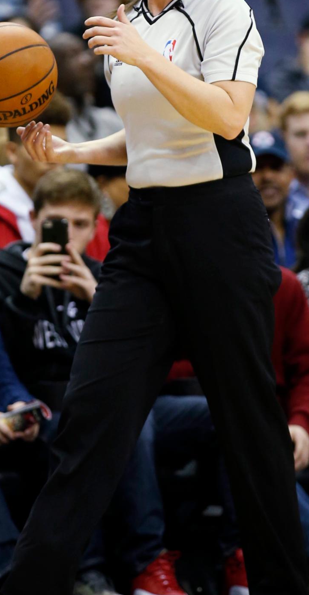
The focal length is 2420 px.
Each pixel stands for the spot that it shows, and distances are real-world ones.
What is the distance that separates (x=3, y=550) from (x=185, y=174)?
2.23 m

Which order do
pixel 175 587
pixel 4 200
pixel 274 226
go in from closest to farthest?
1. pixel 175 587
2. pixel 4 200
3. pixel 274 226

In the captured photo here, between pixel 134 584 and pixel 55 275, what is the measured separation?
123cm

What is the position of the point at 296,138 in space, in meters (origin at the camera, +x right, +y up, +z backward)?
(0.82, 0.91, -13.86)

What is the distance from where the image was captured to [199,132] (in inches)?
238

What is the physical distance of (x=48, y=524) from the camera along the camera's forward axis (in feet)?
19.5

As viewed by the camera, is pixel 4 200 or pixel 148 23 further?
pixel 4 200

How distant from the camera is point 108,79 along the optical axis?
656 centimetres

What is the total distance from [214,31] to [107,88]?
29.0 feet

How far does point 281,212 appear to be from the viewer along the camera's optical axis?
12313mm

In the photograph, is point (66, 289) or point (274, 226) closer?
point (66, 289)

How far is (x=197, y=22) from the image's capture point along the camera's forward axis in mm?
6031

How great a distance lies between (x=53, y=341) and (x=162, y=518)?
35.2 inches

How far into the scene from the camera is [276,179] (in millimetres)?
11662

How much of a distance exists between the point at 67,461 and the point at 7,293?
10.6 ft

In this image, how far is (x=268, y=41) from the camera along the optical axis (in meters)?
18.9

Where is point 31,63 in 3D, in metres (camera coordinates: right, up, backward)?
(-0.33, 0.62, -6.40)

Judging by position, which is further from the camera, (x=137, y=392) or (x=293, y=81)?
(x=293, y=81)

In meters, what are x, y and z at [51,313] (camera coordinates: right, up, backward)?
(-0.38, -0.06, -8.90)

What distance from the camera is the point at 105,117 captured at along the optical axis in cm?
1350

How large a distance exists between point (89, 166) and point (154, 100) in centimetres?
544

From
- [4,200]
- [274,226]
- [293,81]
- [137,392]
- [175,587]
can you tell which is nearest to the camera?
[137,392]

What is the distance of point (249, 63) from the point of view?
5947mm
